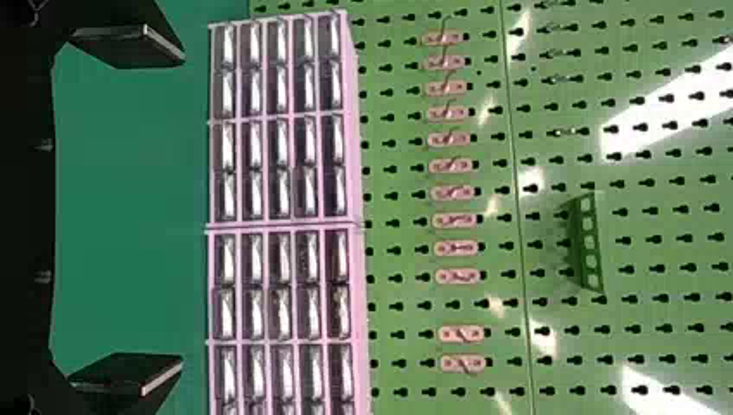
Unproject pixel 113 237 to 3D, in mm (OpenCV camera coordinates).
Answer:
(-264, 28, 382)

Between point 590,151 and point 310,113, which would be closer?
point 310,113

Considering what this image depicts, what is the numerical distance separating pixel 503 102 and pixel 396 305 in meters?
0.422

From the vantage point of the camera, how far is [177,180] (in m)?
0.495

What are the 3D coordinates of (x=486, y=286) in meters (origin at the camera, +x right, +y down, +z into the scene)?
(0.208, 0.132, 0.655)

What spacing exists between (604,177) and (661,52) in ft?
0.827

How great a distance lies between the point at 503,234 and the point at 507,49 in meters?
0.347

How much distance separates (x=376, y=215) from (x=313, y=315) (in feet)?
0.769

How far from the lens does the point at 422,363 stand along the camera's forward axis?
0.668m

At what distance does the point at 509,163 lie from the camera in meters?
0.673

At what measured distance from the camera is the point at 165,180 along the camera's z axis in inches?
18.44

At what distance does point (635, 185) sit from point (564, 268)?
0.192 meters

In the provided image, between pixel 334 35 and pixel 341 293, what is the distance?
38.1cm

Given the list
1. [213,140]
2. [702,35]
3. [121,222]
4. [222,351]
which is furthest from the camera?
[702,35]

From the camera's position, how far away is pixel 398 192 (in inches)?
27.12

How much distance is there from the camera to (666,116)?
65.3cm

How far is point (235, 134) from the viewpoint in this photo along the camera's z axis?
569mm

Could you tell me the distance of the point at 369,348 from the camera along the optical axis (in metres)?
0.665

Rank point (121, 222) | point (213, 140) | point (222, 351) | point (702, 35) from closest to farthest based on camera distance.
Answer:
1. point (121, 222)
2. point (222, 351)
3. point (213, 140)
4. point (702, 35)

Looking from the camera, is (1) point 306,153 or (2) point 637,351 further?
(2) point 637,351

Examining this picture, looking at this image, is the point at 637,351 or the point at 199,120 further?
the point at 637,351

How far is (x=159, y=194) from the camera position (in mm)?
460

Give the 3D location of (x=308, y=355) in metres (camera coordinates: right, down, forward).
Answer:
(-0.085, 0.205, 0.528)
